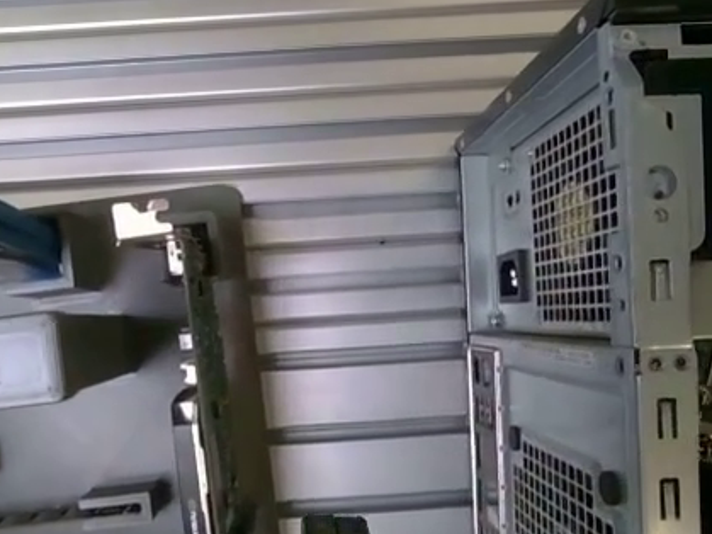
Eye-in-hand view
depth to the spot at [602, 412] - 20.8 centimeters
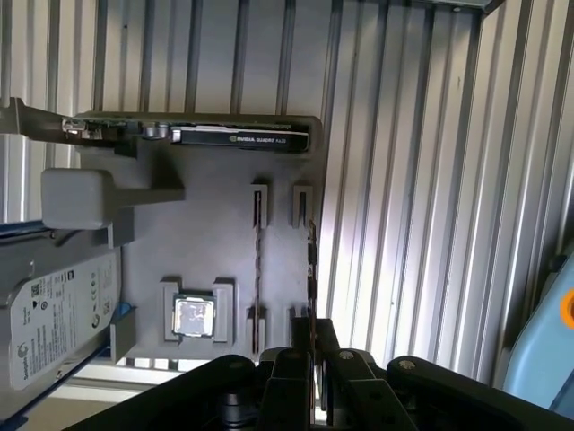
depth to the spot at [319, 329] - 15.2 centimeters
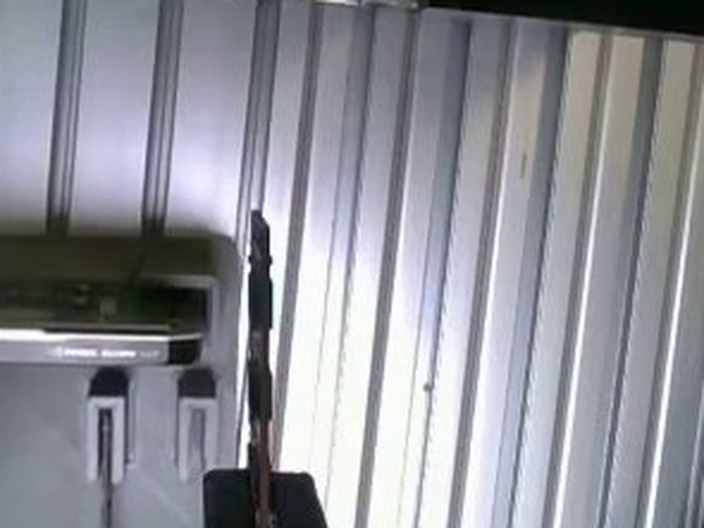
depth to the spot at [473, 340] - 40.9 centimeters
